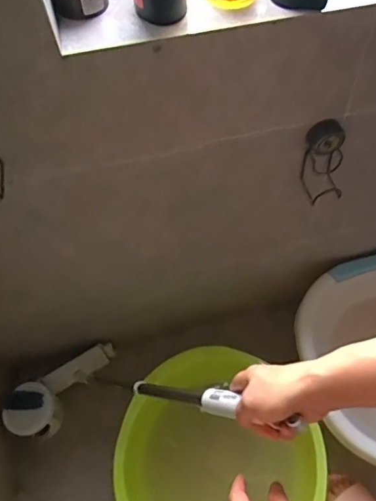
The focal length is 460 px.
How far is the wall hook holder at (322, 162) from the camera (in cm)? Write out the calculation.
Edge pixels: (318, 121), (313, 206)
Physical span ~ 14.9 cm
Span in the image = sqrt((318 - 313)**2 + (206 - 121)**2) = 85 px
Distance from the camera = focal length * physical span / span in the image = 460 * 14.9 / 85 = 80.6 cm
